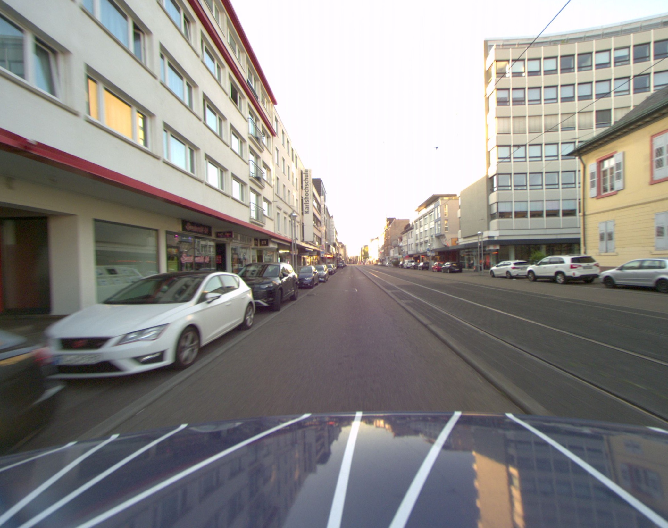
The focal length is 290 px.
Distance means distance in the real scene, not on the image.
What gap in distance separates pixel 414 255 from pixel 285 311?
6852 cm

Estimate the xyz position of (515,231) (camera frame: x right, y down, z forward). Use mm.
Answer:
(20751, -3665, 31421)

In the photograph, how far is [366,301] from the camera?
12073 mm

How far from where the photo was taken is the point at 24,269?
8.48 m

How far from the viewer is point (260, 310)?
9.10 m

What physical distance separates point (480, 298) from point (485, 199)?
91.6ft

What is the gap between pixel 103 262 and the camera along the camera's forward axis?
1094cm

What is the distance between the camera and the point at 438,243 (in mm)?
56091

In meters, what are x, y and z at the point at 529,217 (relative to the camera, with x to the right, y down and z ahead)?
(22.29, -5.30, 31.28)

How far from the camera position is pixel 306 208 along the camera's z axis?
40.3 metres

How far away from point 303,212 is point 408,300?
3145 centimetres

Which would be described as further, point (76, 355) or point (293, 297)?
point (293, 297)

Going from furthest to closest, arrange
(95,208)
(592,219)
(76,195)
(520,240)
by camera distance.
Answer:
(520,240)
(592,219)
(95,208)
(76,195)

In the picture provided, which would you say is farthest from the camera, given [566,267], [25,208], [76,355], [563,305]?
[566,267]

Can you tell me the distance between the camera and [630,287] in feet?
39.1

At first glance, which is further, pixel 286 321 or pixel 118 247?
pixel 118 247

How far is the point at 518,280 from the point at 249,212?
20103mm

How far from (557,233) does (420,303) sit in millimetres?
30452

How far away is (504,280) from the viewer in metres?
20.9

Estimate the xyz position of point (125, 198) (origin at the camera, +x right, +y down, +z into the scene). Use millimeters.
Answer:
(-5140, -1616, 7799)

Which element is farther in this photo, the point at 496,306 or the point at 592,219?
the point at 592,219

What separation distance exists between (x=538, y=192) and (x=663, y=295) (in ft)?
80.3

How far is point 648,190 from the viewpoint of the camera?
14490 millimetres
